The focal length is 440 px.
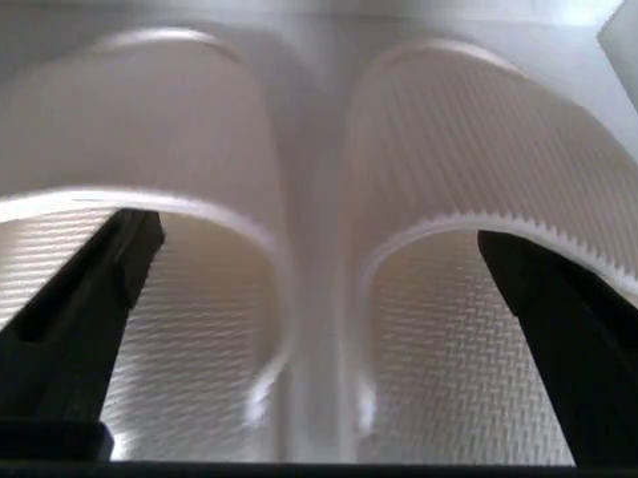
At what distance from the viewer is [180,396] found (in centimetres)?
12.9

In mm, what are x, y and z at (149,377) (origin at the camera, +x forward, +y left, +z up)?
(130, 52, -42)

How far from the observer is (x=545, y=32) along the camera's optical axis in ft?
0.721

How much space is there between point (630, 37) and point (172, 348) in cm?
23.3

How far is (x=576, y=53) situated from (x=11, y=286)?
25.4 centimetres

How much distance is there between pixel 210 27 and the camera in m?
0.193

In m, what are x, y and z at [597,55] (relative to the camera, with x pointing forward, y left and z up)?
(0.217, -0.133, 0.088)

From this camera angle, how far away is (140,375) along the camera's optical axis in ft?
0.426

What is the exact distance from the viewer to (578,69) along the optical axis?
0.695ft

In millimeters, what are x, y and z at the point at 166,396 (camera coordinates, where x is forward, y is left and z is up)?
(128, 46, -47)

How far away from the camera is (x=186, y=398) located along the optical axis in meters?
0.129

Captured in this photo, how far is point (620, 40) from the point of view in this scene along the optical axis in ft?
0.684

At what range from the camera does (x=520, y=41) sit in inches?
8.48

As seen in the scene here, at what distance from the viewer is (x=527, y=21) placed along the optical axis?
22.1cm

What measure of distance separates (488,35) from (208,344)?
0.633ft
